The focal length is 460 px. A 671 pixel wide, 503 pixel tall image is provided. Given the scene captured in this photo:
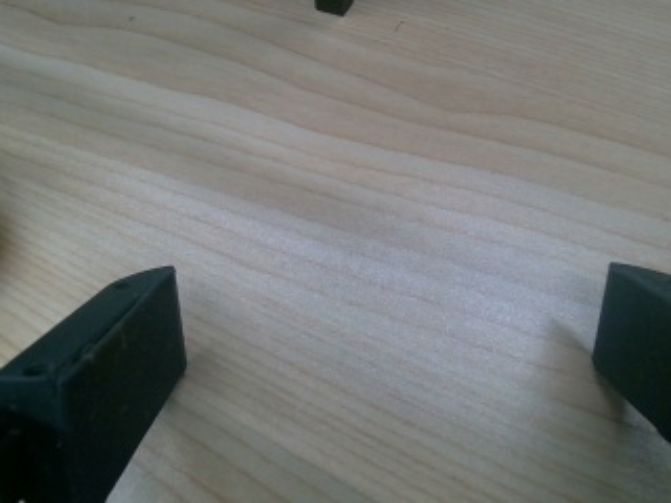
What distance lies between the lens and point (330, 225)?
11.9cm

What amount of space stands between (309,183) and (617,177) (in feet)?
0.283

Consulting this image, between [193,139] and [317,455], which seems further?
[193,139]

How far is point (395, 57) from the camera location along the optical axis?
14.8cm

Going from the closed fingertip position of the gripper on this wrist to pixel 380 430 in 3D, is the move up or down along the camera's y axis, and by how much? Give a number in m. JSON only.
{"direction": "down", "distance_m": 0.029}

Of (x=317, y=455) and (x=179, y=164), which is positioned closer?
(x=317, y=455)

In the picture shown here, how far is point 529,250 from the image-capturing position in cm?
11.5

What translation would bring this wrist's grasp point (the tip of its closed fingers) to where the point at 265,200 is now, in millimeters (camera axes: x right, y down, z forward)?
(-30, -23, 10)

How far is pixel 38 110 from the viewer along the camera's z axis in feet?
0.453

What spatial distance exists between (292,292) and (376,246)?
24 mm

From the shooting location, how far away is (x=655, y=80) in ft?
0.469

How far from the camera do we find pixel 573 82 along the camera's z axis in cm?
14.3

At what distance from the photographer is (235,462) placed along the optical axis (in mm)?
93

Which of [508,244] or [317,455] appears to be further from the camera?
[508,244]

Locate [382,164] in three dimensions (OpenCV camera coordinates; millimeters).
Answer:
(13, -24, 128)

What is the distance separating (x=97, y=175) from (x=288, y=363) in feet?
0.251

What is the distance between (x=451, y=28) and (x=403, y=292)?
10.0 centimetres

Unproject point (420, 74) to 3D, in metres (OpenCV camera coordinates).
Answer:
(0.027, -0.056, 0.145)

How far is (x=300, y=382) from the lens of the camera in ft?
0.329

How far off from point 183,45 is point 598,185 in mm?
135

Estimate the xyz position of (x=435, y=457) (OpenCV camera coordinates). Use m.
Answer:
(0.020, 0.042, 0.093)

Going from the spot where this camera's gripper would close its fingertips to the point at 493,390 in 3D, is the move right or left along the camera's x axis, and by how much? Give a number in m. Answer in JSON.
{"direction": "right", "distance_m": 0.023}

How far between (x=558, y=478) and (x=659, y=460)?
2.2cm

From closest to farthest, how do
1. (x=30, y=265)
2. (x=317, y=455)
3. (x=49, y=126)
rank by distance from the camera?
1. (x=317, y=455)
2. (x=30, y=265)
3. (x=49, y=126)

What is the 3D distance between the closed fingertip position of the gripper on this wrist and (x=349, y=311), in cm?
1.1

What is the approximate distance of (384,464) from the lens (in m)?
0.092

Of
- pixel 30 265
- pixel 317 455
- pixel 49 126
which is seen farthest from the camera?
pixel 49 126
